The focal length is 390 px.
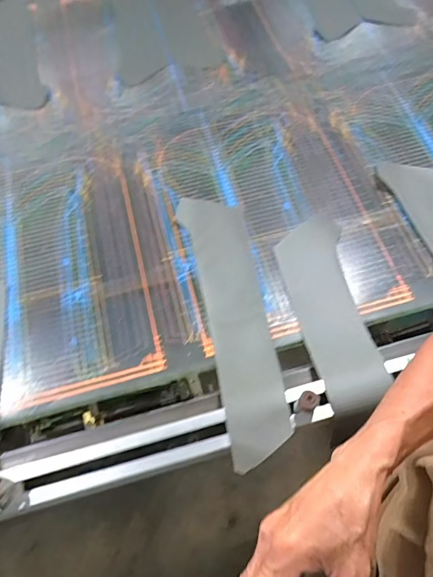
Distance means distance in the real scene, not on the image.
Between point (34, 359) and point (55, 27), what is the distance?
32.77 inches

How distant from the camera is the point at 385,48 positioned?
2.853 ft

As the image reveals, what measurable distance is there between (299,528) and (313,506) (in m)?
0.02

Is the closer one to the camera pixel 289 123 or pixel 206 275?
pixel 206 275

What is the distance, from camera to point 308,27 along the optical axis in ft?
3.09

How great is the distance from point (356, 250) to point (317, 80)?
1.336 ft

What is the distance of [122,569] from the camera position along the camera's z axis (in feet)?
3.25

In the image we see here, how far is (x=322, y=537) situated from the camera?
0.25m

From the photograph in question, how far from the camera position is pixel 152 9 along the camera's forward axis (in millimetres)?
1038

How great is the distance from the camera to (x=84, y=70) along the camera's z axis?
0.95 metres

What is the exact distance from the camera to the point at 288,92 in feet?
2.73

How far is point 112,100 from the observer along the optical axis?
2.884ft

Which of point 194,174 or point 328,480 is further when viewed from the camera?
point 194,174

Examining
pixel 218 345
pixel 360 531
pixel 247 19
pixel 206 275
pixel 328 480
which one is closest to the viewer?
pixel 360 531

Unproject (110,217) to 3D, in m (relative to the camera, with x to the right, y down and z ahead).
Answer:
(-0.182, -0.119, 0.716)

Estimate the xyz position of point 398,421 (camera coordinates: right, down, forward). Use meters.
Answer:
(0.147, 0.108, 0.301)

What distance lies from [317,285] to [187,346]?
0.722 feet

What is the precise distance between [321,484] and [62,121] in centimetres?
84.4

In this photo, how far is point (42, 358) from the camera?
58.4cm

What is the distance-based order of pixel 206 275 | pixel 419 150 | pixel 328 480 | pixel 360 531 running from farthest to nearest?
pixel 419 150 → pixel 206 275 → pixel 328 480 → pixel 360 531

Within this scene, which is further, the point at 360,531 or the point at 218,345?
the point at 218,345

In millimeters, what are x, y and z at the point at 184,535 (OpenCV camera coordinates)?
(-89, 695, 1041)

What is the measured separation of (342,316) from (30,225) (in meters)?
0.54
